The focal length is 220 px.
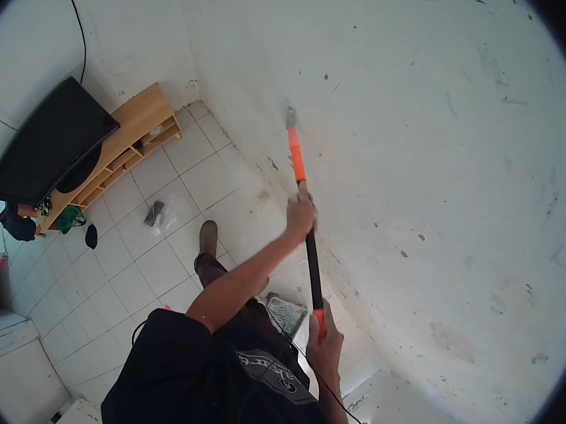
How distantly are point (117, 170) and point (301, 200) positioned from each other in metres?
1.27

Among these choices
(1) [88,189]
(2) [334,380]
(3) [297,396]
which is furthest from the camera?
(1) [88,189]

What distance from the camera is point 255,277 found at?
41.8 cm

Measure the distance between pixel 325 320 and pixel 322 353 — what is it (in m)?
0.07

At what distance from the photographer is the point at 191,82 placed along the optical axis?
3.911 ft

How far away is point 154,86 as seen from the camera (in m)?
0.97

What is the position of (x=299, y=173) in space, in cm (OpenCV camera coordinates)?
(4.2, -9.3, 53.0)

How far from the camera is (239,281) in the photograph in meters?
0.40

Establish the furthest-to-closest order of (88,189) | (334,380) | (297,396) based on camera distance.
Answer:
(88,189), (334,380), (297,396)

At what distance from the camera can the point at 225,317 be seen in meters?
0.39

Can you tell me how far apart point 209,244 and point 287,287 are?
1.870 feet

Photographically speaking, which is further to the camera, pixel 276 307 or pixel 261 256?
pixel 276 307

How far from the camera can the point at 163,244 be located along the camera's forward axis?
1.25 metres

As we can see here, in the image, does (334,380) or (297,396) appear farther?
(334,380)

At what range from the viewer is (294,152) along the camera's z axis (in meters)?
0.55

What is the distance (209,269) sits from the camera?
34.79 inches

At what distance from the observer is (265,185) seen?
1426 millimetres

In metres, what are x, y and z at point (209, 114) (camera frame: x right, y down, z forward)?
(-0.521, -0.709, 1.393)

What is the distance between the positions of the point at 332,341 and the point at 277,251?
213 millimetres

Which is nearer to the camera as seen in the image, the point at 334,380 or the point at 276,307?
the point at 334,380

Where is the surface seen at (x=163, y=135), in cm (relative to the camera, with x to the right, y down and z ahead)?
(-72.7, -47.8, 113.7)

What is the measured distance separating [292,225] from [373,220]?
0.24m

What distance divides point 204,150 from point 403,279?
4.464 ft
